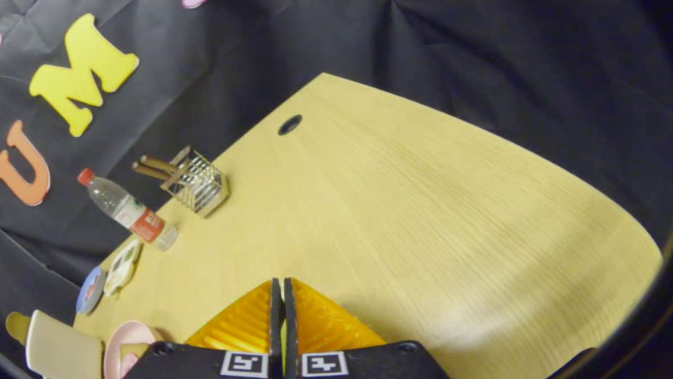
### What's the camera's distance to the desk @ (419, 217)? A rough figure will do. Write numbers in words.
Two hundred eight millimetres.

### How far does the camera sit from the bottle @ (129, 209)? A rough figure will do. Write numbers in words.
Three hundred seventy-five millimetres.

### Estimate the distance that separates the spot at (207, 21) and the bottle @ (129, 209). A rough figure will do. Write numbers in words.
Six hundred two millimetres.

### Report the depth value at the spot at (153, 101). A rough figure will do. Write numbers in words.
Five hundred ninety-four millimetres.

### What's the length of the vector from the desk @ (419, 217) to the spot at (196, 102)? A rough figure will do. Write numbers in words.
Seven hundred seven millimetres.

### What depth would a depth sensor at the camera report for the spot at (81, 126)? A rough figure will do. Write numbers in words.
Five hundred twenty-one millimetres.

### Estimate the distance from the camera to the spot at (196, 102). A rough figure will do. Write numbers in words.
Six hundred forty-nine millimetres.

